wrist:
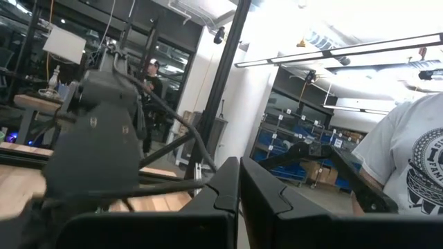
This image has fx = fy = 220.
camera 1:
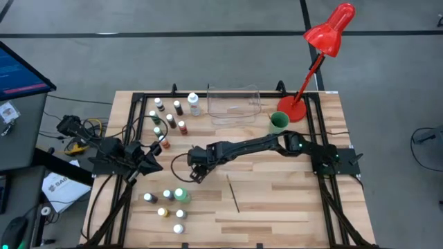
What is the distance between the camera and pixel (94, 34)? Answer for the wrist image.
Around 3.56 m

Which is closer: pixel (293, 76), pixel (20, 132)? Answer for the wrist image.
Pixel (20, 132)

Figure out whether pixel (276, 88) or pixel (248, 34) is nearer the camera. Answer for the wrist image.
Pixel (248, 34)

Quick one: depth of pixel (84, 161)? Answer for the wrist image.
Around 0.17 m

